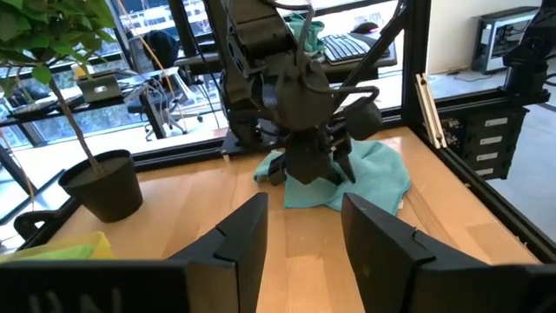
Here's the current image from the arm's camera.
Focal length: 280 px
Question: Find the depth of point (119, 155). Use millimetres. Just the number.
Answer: 532

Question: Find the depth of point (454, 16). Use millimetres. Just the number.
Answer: 2740

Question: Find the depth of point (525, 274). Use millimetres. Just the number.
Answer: 35

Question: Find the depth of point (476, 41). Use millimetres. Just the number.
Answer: 2871

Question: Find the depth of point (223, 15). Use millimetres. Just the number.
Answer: 513

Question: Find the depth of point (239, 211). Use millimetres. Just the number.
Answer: 86

